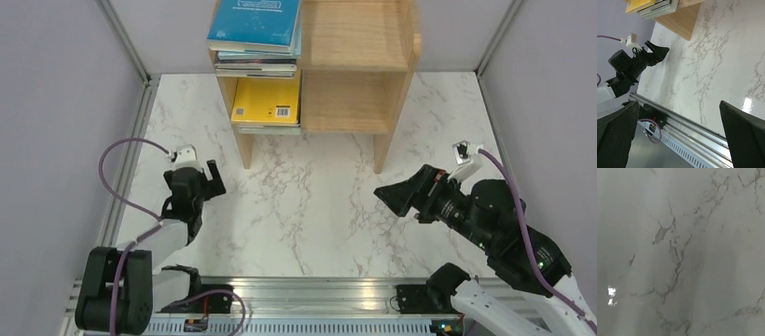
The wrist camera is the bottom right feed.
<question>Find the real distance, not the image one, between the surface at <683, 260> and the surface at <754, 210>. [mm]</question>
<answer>approximately 53mm</answer>
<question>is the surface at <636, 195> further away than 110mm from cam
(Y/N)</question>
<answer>Y</answer>
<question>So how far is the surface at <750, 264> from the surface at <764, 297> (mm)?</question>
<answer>approximately 20mm</answer>
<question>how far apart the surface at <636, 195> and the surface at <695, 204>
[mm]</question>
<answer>approximately 35mm</answer>
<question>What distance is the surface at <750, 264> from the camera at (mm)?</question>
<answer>approximately 190mm</answer>
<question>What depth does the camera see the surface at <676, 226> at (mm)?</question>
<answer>approximately 189mm</answer>
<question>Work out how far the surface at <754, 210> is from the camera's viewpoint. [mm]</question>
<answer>approximately 194mm</answer>
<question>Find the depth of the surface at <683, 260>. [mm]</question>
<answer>approximately 187mm</answer>
